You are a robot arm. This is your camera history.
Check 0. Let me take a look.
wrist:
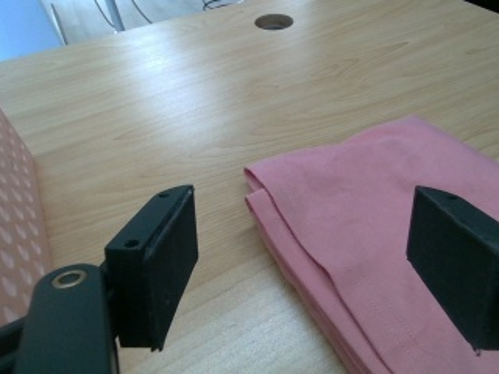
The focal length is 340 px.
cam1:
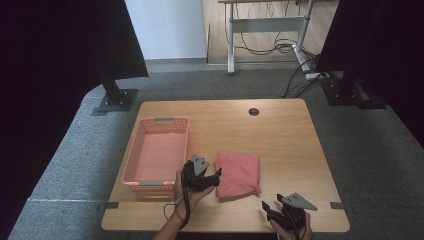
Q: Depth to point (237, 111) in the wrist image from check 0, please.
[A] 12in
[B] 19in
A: [A]
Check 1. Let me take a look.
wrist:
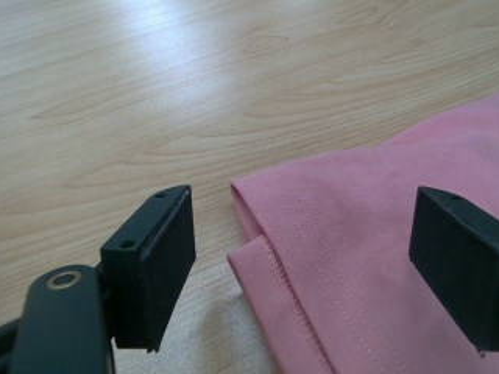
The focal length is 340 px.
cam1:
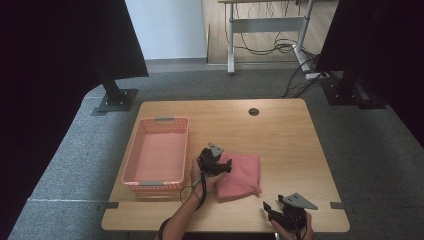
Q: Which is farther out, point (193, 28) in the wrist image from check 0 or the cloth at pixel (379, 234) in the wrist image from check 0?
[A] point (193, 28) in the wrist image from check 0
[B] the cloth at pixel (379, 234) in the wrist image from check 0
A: [A]
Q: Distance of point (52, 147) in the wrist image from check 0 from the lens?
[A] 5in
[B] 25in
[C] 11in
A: [C]
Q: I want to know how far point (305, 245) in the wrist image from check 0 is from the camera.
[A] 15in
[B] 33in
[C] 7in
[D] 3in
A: [C]
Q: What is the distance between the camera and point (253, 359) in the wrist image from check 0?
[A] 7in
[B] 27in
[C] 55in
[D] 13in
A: [A]
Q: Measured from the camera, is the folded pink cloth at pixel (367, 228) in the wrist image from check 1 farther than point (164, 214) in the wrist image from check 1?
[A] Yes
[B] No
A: [A]
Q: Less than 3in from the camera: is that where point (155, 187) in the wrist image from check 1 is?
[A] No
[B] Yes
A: [A]
